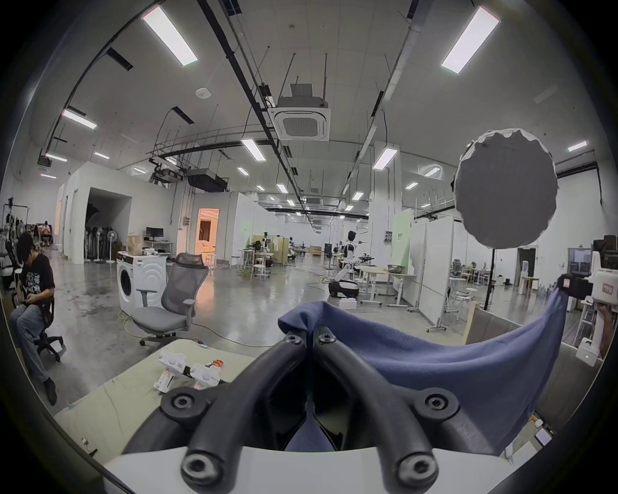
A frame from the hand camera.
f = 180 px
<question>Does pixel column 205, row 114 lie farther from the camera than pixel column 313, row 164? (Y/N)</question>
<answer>N.</answer>
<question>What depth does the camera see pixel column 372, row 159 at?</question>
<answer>5.95 m.</answer>
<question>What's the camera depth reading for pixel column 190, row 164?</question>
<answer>5.78 m.</answer>
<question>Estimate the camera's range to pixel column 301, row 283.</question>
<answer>5.20 m.</answer>
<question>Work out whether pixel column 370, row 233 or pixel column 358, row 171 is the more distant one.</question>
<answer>Pixel column 358, row 171.</answer>
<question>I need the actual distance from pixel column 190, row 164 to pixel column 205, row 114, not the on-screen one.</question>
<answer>2.29 m.</answer>
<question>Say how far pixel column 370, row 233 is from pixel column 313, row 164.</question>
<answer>3.91 m.</answer>
